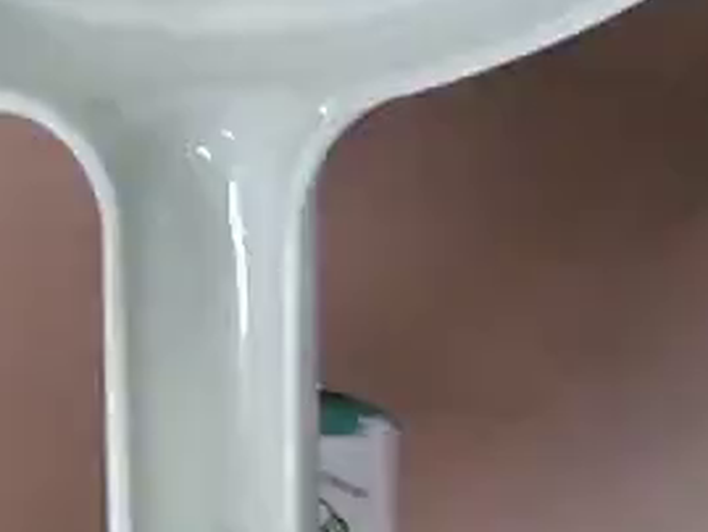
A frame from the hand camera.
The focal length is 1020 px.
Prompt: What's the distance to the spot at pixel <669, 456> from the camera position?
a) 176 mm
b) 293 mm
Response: b) 293 mm

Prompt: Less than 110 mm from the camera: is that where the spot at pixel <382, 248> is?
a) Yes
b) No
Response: b) No

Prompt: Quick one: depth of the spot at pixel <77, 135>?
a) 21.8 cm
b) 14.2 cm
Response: b) 14.2 cm

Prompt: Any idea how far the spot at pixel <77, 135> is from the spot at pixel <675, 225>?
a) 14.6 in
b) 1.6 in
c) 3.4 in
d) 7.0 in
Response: d) 7.0 in

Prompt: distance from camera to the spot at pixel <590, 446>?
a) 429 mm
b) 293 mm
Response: b) 293 mm

